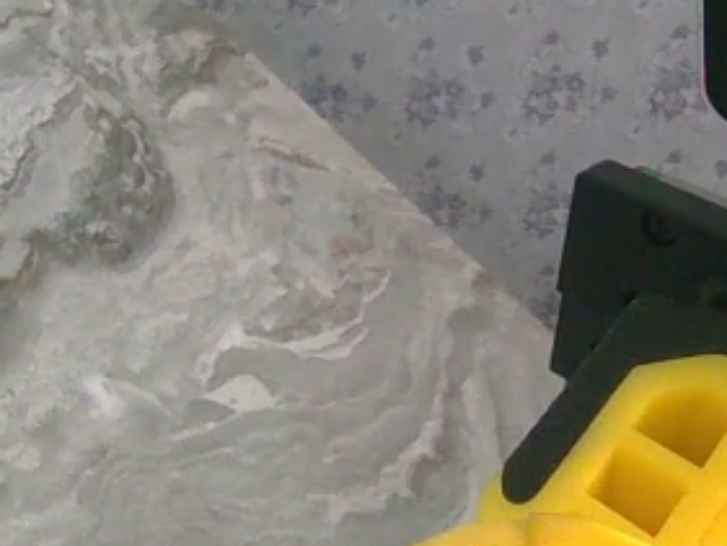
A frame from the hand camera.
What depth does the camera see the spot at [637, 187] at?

roughly 6.2 in

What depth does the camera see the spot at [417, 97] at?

roughly 28.2 in

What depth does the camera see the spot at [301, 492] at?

roughly 18.9 in

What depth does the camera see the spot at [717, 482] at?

roughly 4.7 in

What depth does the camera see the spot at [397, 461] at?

roughly 20.7 in

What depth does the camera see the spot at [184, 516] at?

roughly 17.3 in

